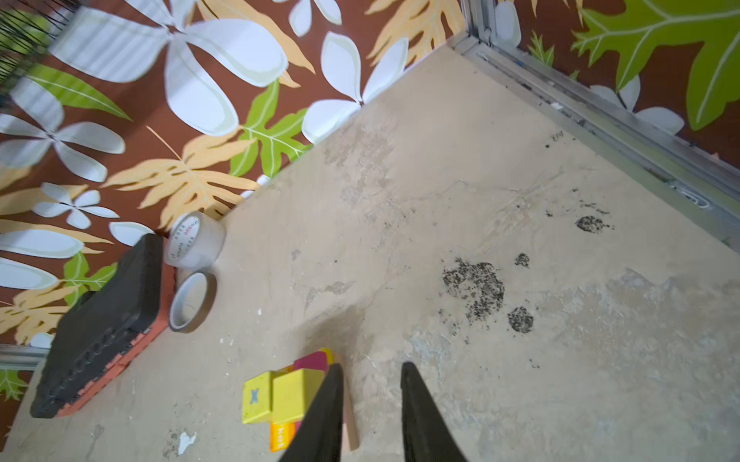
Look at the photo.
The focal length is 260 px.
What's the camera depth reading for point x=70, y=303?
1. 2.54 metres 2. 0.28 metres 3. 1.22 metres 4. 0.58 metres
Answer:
4
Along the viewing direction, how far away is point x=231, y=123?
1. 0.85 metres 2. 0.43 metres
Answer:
2
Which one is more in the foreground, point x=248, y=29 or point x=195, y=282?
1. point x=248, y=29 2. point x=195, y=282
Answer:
1
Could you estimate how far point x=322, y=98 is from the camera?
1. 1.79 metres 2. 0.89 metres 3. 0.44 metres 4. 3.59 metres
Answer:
3
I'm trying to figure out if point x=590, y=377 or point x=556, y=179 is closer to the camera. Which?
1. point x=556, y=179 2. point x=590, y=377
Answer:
2
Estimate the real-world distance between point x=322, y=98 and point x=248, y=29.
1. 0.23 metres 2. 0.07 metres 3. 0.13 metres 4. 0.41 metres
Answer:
3
